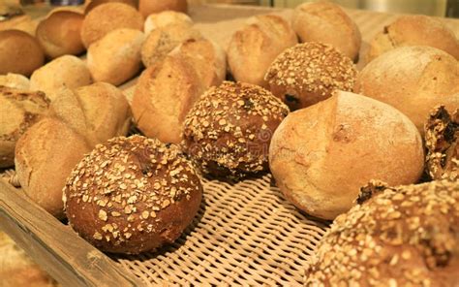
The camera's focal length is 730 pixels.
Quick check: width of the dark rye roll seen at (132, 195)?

approximately 9.2 centimetres

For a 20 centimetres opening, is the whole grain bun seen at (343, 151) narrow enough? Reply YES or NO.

YES

